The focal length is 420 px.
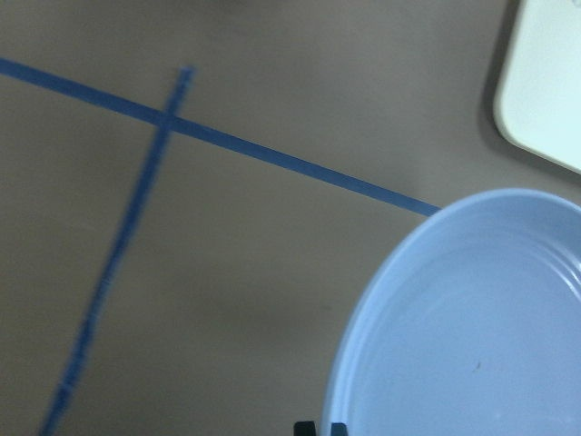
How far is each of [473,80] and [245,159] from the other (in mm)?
197

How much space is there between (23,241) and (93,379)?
93 mm

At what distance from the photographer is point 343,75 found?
303 millimetres

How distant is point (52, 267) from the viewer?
25.1 cm

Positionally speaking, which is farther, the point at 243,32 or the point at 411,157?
the point at 411,157

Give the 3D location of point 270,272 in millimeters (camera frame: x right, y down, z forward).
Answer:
(-14, 36, 292)

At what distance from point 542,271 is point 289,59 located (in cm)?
20.2

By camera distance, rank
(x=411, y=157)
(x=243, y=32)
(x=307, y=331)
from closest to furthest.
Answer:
(x=243, y=32), (x=307, y=331), (x=411, y=157)

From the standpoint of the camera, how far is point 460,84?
33.3 centimetres

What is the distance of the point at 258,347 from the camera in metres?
0.291

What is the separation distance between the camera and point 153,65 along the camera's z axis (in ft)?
0.867

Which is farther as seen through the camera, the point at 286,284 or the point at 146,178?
the point at 286,284

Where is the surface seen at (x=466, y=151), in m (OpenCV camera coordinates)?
(0.140, -0.055, 0.337)

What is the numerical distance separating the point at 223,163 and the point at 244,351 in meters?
0.128

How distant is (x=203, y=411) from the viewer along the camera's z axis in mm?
281

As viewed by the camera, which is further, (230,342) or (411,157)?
(411,157)

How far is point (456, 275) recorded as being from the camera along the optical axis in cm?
19.5

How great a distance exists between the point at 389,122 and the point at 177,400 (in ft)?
0.803

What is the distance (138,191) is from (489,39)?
0.295 m

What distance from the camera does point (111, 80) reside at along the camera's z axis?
25.7 centimetres

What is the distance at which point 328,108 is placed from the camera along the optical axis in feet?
0.985

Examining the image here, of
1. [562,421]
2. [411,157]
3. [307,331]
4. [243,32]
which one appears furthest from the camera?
[411,157]

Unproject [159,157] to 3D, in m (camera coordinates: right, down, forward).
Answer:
(-0.083, -0.040, 0.266)
